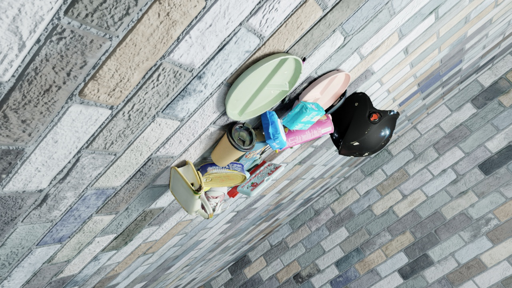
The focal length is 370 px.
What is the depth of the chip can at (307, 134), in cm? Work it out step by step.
Opposite edges: (281, 149), (330, 115)
Actual size across the line of sight ≈ 20.6 cm
Size in the image = √((330 − 281)² + (149 − 115)²) = 60 px
Depth = focal length × actual size ÷ size in the image = 370 × 20.6 ÷ 60 = 127.0 cm
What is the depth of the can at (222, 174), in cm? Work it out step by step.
Opposite edges: (202, 175), (246, 173)
Actual size across the line of sight ≈ 13.5 cm
Size in the image = √((246 − 202)² + (175 − 173)²) = 44 px
Depth = focal length × actual size ÷ size in the image = 370 × 13.5 ÷ 44 = 113.5 cm
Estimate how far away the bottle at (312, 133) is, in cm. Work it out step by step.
Opposite edges: (286, 140), (333, 123)
Actual size across the line of sight ≈ 18.2 cm
Size in the image = √((333 − 286)² + (140 − 123)²) = 50 px
Depth = focal length × actual size ÷ size in the image = 370 × 18.2 ÷ 50 = 134.7 cm
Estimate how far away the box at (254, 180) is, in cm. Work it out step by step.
Opposite edges: (228, 196), (284, 165)
Actual size across the line of sight ≈ 23.6 cm
Size in the image = √((284 − 228)² + (196 − 165)²) = 64 px
Depth = focal length × actual size ÷ size in the image = 370 × 23.6 ÷ 64 = 136.4 cm
